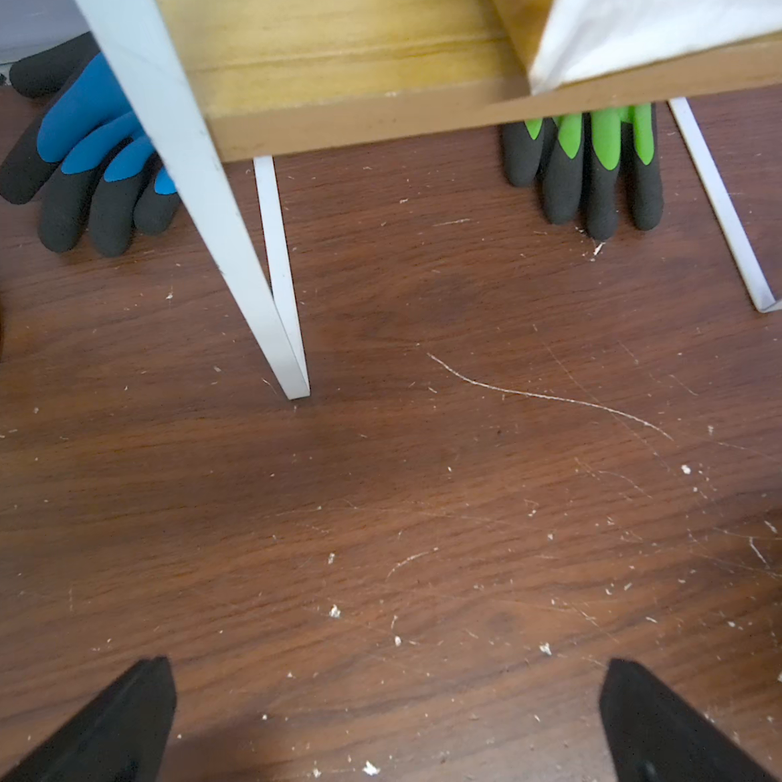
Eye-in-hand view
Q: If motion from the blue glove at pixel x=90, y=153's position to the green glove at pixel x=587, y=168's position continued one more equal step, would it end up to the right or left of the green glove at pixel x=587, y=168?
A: right
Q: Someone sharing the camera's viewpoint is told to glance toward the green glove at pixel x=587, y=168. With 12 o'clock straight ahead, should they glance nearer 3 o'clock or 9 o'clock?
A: 3 o'clock
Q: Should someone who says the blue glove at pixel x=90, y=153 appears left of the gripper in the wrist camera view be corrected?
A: no
